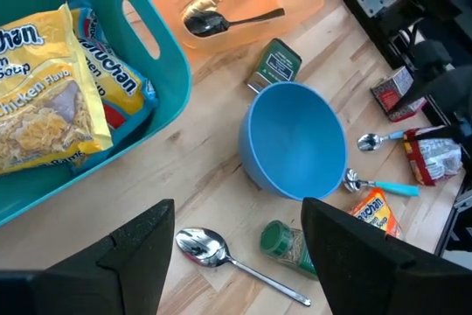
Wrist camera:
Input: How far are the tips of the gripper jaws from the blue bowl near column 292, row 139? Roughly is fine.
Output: 13 inches
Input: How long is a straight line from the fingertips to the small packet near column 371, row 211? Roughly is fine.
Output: 15 inches
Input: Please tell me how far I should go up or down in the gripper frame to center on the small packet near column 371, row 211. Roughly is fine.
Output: 6 inches down
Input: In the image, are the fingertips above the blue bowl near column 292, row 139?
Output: no
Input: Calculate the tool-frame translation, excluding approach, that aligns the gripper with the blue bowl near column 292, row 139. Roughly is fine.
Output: 4 inches right / 2 inches down
